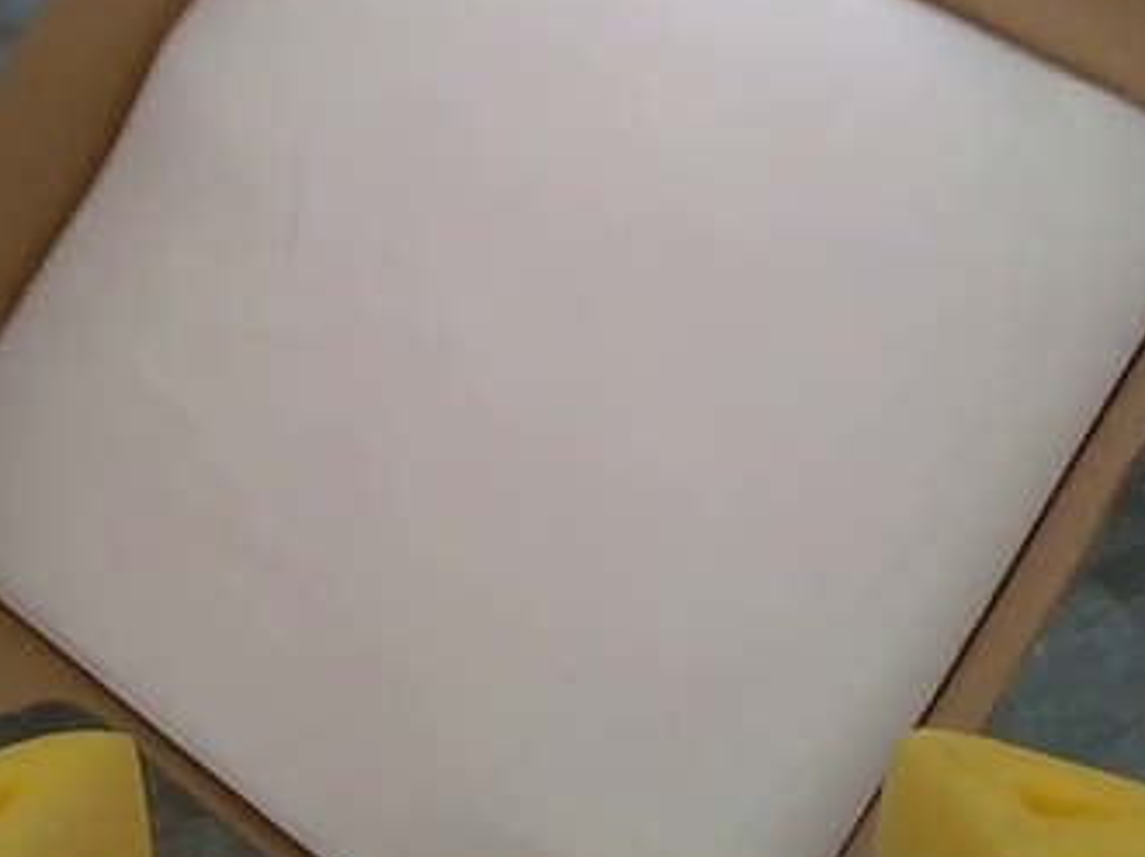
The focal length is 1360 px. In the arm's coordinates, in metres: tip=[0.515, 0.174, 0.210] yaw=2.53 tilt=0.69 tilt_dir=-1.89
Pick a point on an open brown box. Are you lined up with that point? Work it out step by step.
Open brown box: pixel (563, 366)
Going straight down, the gripper lands at: (719, 649)
Gap right in the image ≈ -0.028 m
Gap up in the image ≈ 0.054 m
Image right, in the arm's axes = (cos(yaw), sin(yaw)) = (cos(2.53), sin(2.53)) = (-0.819, 0.574)
Image up, in the arm's axes = (-sin(yaw), cos(yaw)) = (-0.574, -0.819)
Move = gap right × image right + gap up × image up = -0.028 × (-0.819, 0.574) + 0.054 × (-0.574, -0.819) = (-0.008, -0.060) m
New position = tip + move = (0.515, 0.174) + (-0.008, -0.060) = (0.507, 0.114) m
Length of the move = √((-0.008)² + (-0.060)²) = 0.061 m
Lined up (within 0.02 m)? 0.061 ≥ 0.02, so no
